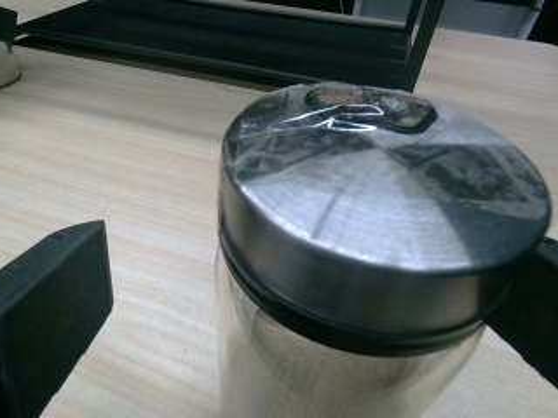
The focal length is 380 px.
(1) I'm trying to figure out if point (95, 82) or point (117, 349) is closer to the camera. Which?
Solution: Point (117, 349)
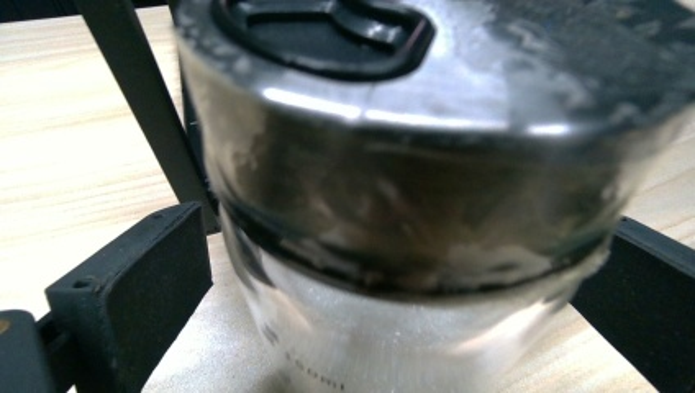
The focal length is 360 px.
(2) I'm trying to figure out if point (95, 89) or point (677, 187) is closer to the camera. Which?
Solution: Point (677, 187)
